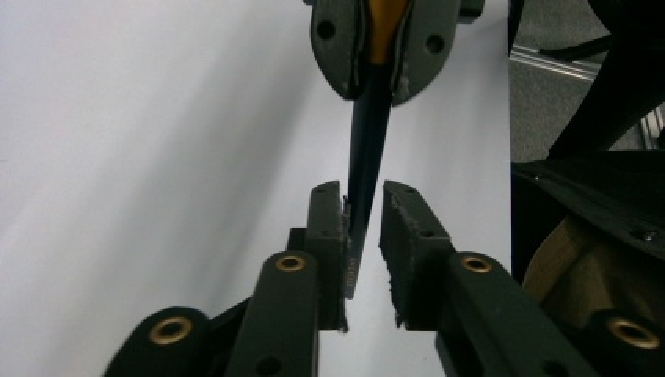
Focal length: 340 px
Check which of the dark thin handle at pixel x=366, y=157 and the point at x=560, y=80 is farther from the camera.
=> The point at x=560, y=80
